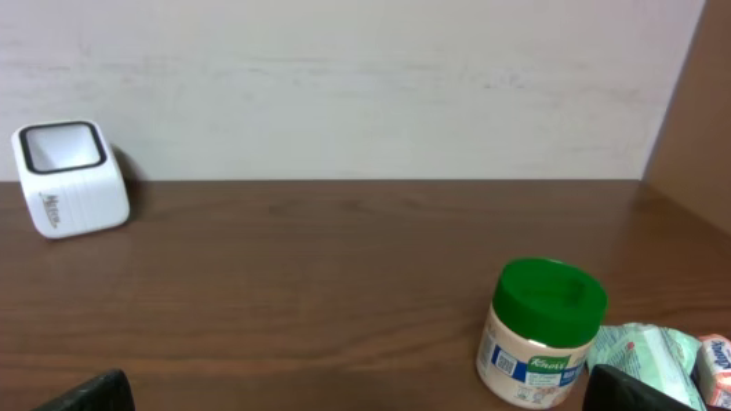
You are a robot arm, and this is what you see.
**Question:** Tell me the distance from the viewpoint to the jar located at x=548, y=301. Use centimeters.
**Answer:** 26.4

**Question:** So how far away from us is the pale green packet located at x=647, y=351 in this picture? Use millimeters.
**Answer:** 300

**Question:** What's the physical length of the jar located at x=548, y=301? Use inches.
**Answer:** 3.9

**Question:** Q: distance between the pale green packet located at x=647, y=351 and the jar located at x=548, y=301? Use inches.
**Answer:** 3.9

